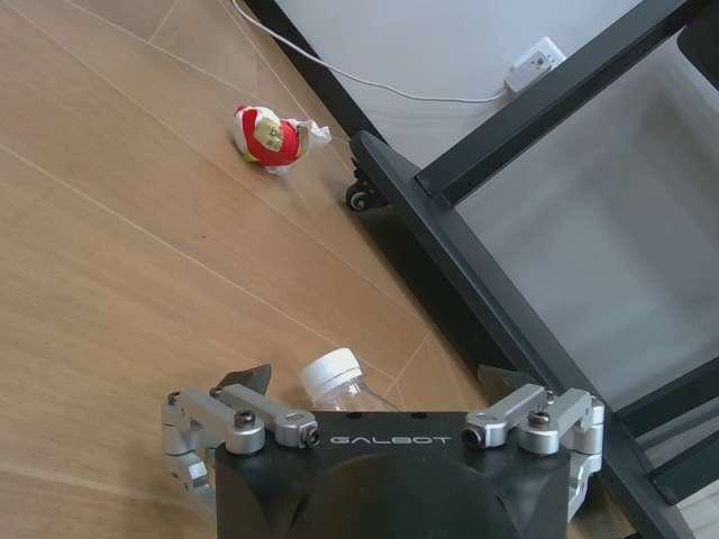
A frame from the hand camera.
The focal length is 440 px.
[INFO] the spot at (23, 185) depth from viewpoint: 7.6 inches.
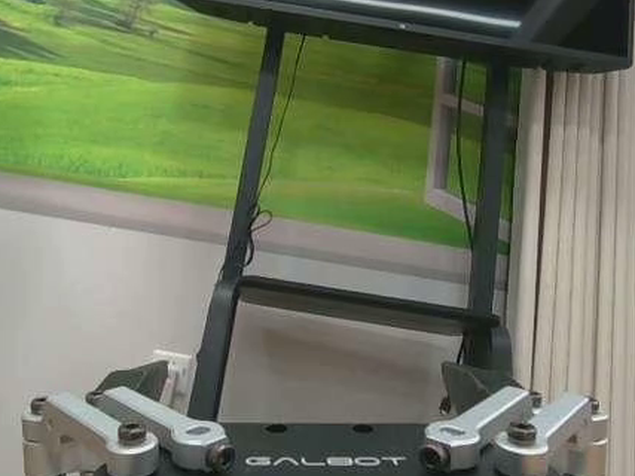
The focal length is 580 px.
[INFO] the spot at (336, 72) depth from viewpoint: 55.3 inches.
